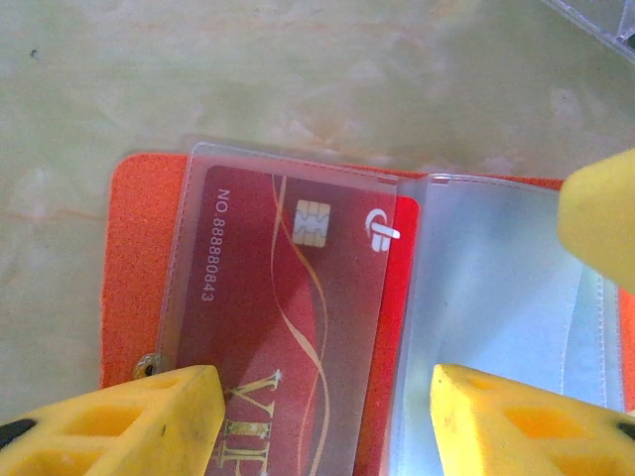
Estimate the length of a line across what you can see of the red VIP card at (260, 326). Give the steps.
Real size ≈ 5.0 cm
Edges: (183, 314), (374, 346)
Apparent size = √((374 - 183)² + (346 - 314)²) = 194 px
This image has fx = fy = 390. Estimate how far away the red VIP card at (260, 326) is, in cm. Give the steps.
Depth = focal length × real size / apparent size = 390 × 5.0 / 194 = 10.1 cm
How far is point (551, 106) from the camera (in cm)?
13.4
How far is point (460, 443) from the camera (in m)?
0.073
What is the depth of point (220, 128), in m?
0.102
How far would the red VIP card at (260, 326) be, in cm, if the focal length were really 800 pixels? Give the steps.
Depth = focal length × real size / apparent size = 800 × 5.0 / 194 = 20.6 cm
